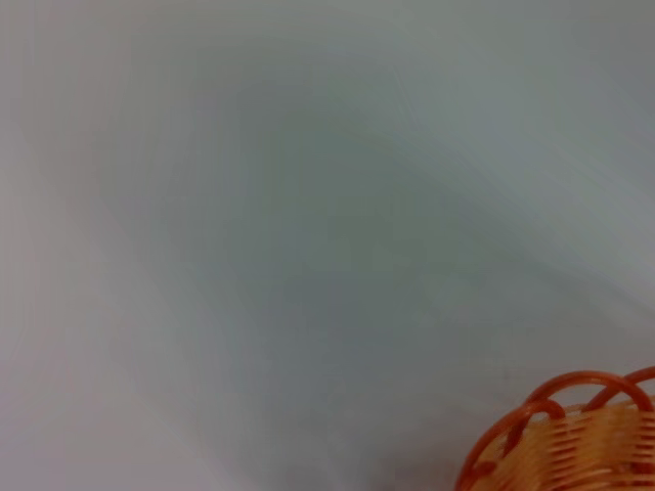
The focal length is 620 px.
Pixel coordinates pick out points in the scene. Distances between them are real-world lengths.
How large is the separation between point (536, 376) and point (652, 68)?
0.15 m

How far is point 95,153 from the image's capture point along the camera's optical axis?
0.24 metres

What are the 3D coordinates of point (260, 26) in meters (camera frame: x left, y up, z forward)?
(0.026, 0.095, 0.269)

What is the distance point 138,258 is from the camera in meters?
0.23

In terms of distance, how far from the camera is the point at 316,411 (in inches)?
8.17

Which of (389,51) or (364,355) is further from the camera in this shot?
(389,51)

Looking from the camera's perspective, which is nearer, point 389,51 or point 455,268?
point 455,268

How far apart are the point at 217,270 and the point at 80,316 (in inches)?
1.91

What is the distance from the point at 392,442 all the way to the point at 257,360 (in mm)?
52

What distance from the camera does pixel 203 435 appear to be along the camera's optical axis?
0.666 ft

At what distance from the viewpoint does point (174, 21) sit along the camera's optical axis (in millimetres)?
266

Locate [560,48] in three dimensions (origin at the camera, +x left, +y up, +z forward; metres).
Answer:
(-0.105, 0.088, 0.277)

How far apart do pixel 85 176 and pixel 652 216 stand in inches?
8.61

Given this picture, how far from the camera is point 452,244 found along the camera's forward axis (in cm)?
23.5

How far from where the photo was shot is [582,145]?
257 mm

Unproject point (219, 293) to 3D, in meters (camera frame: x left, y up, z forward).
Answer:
(0.036, -0.016, 0.221)

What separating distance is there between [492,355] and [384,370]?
0.128 ft

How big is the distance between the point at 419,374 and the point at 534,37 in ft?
0.53

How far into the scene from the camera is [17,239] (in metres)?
0.23

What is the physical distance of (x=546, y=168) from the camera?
25.1 centimetres

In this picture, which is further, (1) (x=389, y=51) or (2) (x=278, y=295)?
(1) (x=389, y=51)
